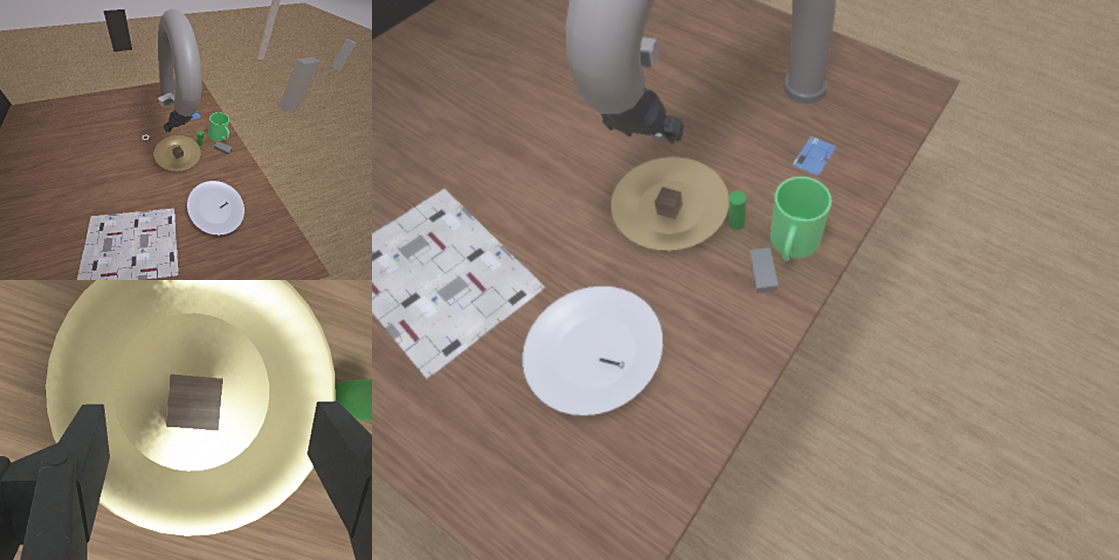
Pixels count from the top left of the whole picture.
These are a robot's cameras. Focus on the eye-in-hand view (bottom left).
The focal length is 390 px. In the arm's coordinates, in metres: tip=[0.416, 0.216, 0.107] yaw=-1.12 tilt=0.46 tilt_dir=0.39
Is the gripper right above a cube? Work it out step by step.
Cube: at (194, 403)
Spot straight below the gripper: (183, 409)
Offset right in the image ≈ 0.008 m
Offset up in the image ≈ 0.004 m
Image right, in the arm's axes = (cos(yaw), sin(yaw)) = (cos(-1.12), sin(-1.12)) = (0.436, -0.900)
Image up, in the arm's axes = (-sin(yaw), cos(yaw)) = (0.900, 0.436)
Move = offset right · image right + offset up · image up = 0.008 · (0.436, -0.900) + 0.004 · (0.900, 0.436) = (0.007, -0.005) m
Goal = tip + move = (0.416, 0.216) + (0.007, -0.005) = (0.423, 0.211) m
Distance to move = √(0.007² + (-0.005)²) = 0.009 m
Lined up (within 0.02 m)? 0.009 < 0.02, so yes
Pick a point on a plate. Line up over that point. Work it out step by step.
Plate: at (198, 337)
Spot straight below the gripper: (183, 409)
Offset right in the image ≈ 0.014 m
Offset up in the image ≈ 0.052 m
Image right, in the arm's axes = (cos(yaw), sin(yaw)) = (cos(-1.12), sin(-1.12)) = (0.436, -0.900)
Image up, in the arm's axes = (-sin(yaw), cos(yaw)) = (0.900, 0.436)
Move = offset right · image right + offset up · image up = 0.014 · (0.436, -0.900) + 0.052 · (0.900, 0.436) = (0.053, 0.010) m
Goal = tip + move = (0.416, 0.216) + (0.053, 0.010) = (0.469, 0.226) m
Distance to move = √(0.053² + 0.010²) = 0.054 m
Already lined up (within 0.02 m)? 0.054 ≥ 0.02, so no
